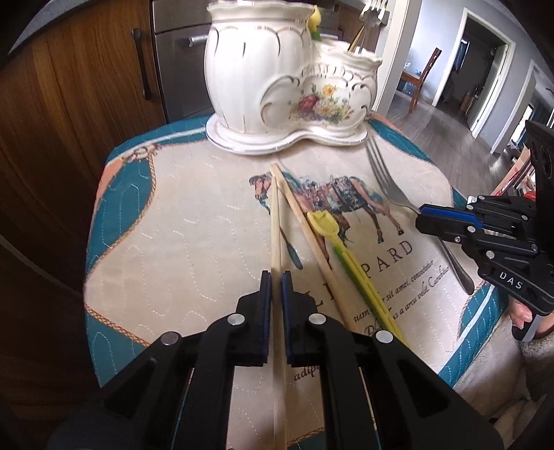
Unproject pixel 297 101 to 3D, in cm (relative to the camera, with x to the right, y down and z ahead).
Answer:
(1.9, -10.5, 15.7)

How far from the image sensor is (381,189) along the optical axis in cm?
20.0

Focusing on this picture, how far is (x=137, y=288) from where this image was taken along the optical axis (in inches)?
4.97

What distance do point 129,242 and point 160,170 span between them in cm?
8.0

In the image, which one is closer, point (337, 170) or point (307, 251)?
point (307, 251)

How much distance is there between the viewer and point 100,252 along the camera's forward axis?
13.3 centimetres

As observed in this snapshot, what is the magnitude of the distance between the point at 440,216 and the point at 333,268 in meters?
0.098

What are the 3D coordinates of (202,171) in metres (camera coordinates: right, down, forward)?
(-0.068, -0.053, 0.191)

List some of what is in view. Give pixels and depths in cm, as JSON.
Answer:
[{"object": "chopsticks", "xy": [277, 225], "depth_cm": 16.3}]

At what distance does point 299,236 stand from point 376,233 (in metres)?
0.070

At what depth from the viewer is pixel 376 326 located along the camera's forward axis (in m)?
0.126

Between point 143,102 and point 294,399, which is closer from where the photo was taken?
point 294,399

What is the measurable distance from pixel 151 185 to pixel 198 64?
0.335 meters

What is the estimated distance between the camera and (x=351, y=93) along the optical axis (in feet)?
0.511

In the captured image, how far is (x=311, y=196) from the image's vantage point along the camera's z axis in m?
0.187

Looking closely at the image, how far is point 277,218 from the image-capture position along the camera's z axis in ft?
0.549

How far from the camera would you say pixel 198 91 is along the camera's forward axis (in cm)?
37.7
